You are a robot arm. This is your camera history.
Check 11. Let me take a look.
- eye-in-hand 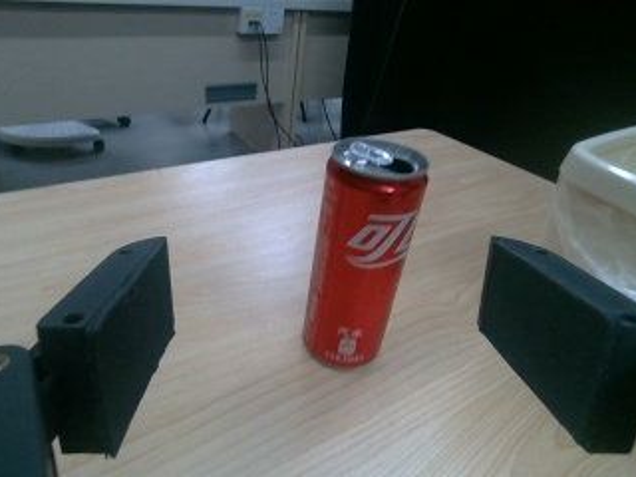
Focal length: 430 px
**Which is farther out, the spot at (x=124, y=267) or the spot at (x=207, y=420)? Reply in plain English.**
Looks like the spot at (x=207, y=420).

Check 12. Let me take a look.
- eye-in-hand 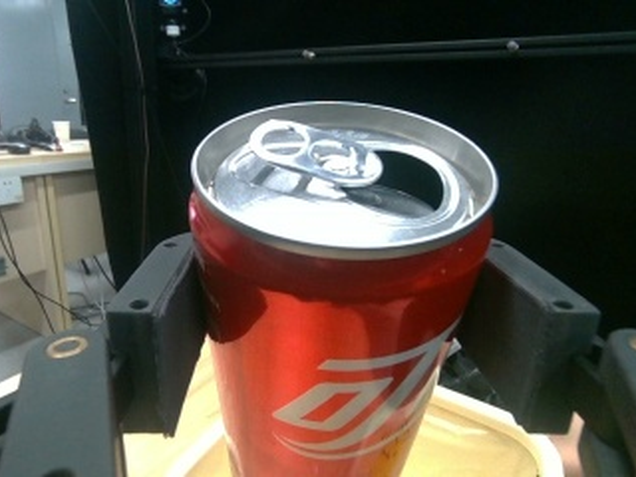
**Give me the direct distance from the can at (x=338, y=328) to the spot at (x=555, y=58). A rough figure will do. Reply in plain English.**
It comes to 102 cm.

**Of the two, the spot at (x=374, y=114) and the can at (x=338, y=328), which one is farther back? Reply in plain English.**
The spot at (x=374, y=114) is the farther one.

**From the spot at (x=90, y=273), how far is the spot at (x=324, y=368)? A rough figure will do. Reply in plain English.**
My estimate is 249 cm.

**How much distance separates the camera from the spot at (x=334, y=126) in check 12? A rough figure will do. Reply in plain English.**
Close to 12 cm.

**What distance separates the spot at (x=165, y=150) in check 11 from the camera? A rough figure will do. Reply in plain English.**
I'd say 203 cm.

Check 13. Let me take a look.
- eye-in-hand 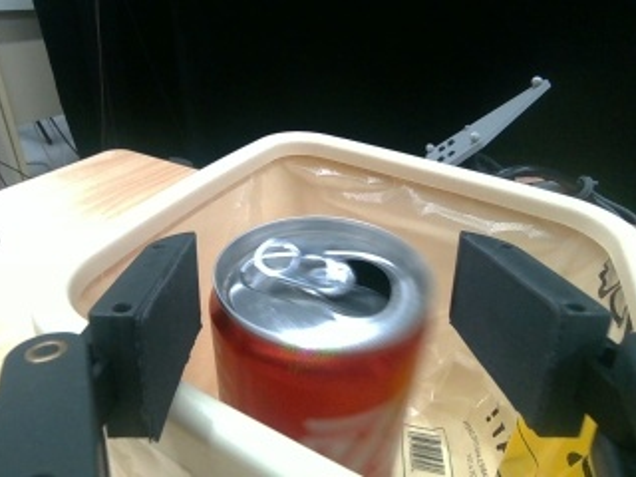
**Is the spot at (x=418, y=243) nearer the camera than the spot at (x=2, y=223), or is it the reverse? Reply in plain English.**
The spot at (x=418, y=243) is closer to the camera.

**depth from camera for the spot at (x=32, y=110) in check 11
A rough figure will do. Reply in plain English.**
129 cm, roughly.

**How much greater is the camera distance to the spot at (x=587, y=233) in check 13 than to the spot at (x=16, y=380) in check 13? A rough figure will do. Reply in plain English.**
Roughly 12 cm farther from the camera.

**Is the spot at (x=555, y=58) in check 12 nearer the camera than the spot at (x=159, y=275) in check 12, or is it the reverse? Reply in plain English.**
The spot at (x=159, y=275) in check 12 is closer.

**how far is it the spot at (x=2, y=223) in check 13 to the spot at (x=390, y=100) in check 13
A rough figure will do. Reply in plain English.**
Somewhere around 93 cm.

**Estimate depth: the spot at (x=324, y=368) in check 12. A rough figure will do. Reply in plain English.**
About 8 cm from the camera.

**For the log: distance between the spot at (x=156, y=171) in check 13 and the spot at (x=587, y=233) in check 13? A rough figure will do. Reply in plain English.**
Best guess: 47 cm.

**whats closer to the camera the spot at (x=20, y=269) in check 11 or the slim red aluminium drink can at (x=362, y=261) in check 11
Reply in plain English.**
The slim red aluminium drink can at (x=362, y=261) in check 11 is closer.

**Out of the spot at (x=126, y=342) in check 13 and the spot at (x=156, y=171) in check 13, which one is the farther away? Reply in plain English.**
I'd go with the spot at (x=156, y=171) in check 13.

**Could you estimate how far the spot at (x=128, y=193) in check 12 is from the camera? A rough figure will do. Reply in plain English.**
Depth: 145 cm.

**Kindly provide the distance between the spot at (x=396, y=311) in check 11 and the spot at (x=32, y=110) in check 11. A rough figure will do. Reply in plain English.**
142 cm

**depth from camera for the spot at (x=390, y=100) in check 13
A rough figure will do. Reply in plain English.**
111 cm.

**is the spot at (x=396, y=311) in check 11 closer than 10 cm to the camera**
No

